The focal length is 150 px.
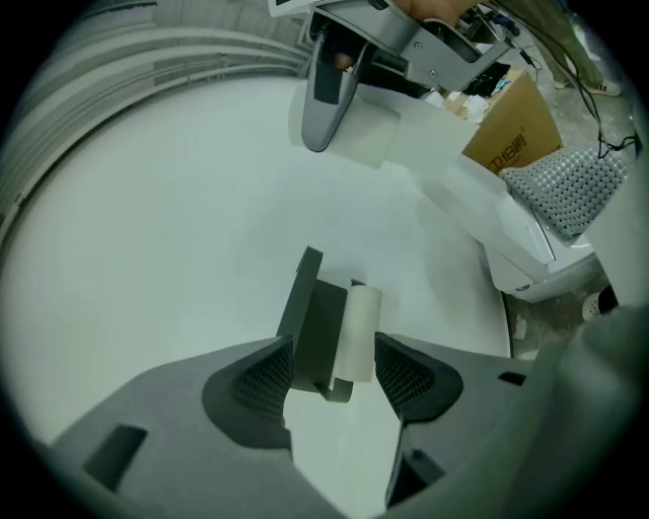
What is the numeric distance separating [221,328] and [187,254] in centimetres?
12.3

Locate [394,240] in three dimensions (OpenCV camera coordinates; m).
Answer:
(0.156, -0.044, 0.332)

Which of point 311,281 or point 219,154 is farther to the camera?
point 219,154

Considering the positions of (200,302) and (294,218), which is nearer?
(200,302)

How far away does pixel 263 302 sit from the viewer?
20.4 cm

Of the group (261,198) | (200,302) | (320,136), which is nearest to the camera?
(320,136)

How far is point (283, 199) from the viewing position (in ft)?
0.951

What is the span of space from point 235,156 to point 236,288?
12.46 inches

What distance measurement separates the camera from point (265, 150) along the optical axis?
0.334 meters

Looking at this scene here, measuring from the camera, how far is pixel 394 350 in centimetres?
8.6

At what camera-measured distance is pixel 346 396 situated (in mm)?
122

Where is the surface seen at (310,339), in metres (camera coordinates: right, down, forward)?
(-0.022, 0.107, 0.192)

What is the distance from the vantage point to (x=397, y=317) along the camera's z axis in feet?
0.916

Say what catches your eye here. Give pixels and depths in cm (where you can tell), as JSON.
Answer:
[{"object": "holder", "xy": [316, 322], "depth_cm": 20.4}, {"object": "old roll", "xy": [358, 327]}]

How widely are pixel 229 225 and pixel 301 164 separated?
24.5cm

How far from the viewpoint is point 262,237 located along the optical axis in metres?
0.242

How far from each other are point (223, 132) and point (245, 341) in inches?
21.15

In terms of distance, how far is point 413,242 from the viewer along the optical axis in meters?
0.338
